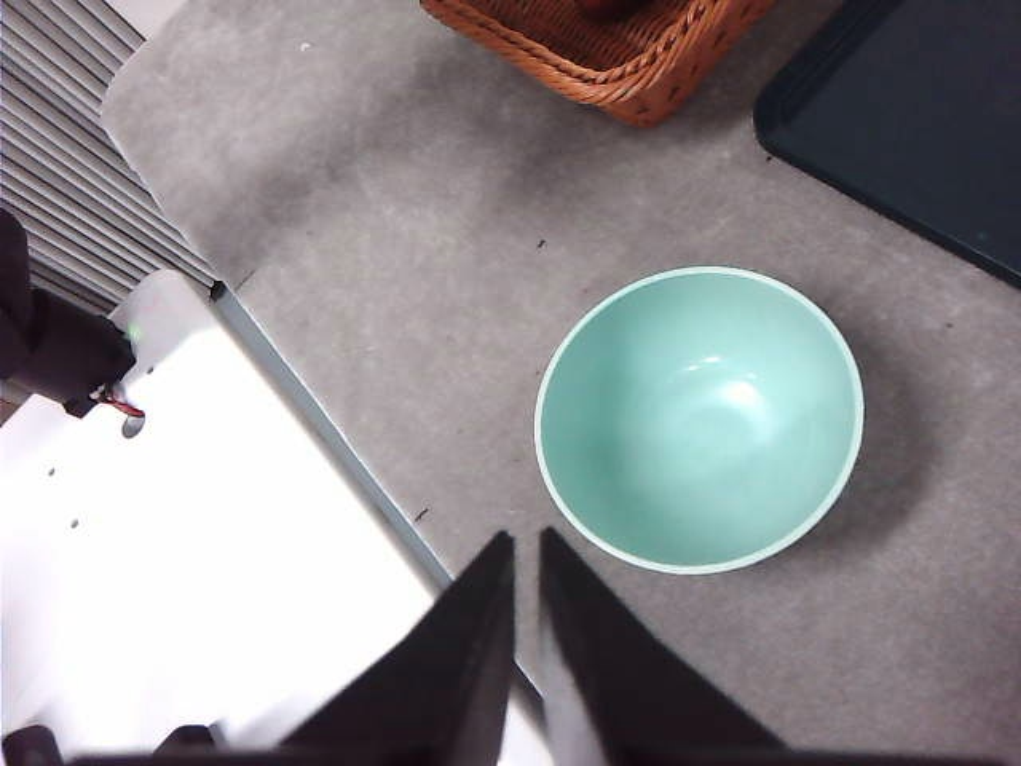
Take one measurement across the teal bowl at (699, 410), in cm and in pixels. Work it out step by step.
Physical span ~ 12.1 cm
Opposite edges: (543, 472), (855, 368)
Span in pixels = sqrt((855 - 543)**2 + (472 - 368)**2) = 329 px
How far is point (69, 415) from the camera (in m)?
0.490
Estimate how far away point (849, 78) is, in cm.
35.3
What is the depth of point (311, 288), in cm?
45.1
